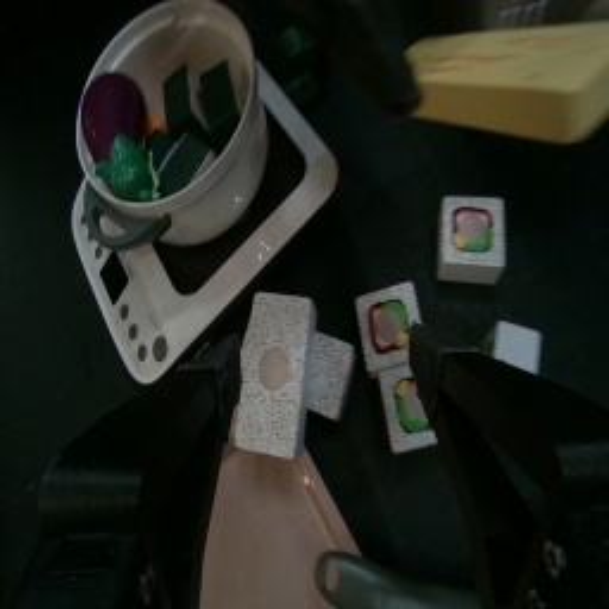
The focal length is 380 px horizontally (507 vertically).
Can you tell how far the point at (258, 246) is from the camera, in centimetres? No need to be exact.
26cm.
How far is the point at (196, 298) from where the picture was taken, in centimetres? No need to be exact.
26cm.
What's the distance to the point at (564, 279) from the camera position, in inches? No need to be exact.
10in.
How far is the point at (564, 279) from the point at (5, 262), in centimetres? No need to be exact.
46cm.
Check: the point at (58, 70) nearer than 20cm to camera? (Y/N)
N.
